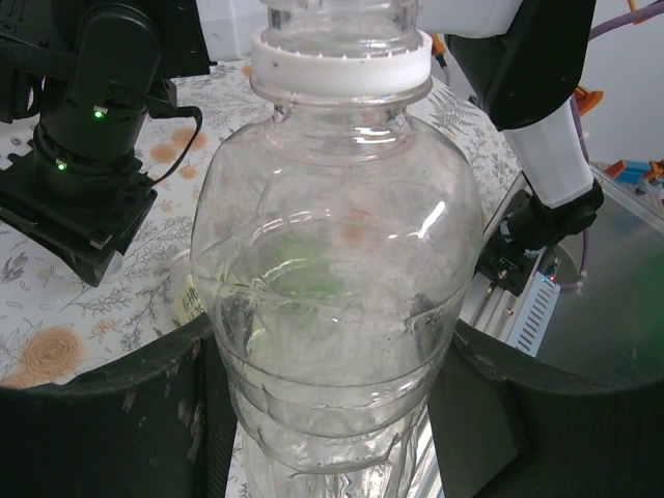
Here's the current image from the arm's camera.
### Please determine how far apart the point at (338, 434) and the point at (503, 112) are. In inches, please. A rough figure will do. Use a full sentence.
The estimated distance from the point at (503, 112) to the point at (338, 434) is 11 inches.

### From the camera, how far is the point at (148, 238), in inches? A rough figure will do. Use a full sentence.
In this image, the depth of the point at (148, 238) is roughly 17 inches.

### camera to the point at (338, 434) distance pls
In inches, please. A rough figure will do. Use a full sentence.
Looking through the camera, the point at (338, 434) is about 3 inches away.

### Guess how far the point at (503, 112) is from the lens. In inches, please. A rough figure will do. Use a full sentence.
The range from the camera to the point at (503, 112) is 11 inches.

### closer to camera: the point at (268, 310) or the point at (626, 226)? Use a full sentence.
From the camera's viewpoint, the closer of the point at (268, 310) and the point at (626, 226) is the point at (268, 310).

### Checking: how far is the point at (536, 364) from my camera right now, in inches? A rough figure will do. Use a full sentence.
Measured from the camera, the point at (536, 364) is 3 inches away.

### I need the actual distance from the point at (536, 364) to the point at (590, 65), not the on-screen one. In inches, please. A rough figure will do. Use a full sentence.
From the point at (536, 364) to the point at (590, 65) it is 31 inches.

